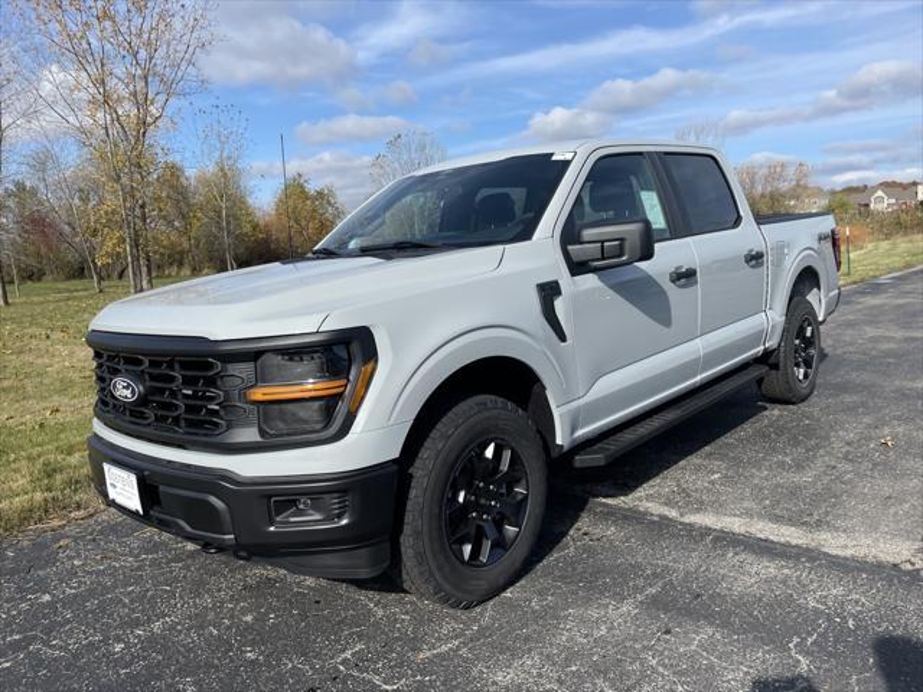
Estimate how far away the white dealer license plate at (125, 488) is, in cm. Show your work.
Endpoints: (102, 463), (142, 514)
True span ≈ 25.7 cm
Span in the image = √((142 - 102)² + (514 - 463)²) = 65 px
Focal length ≈ 720 px
Depth = focal length × true span / span in the image = 720 × 25.7 / 65 = 284.7 cm
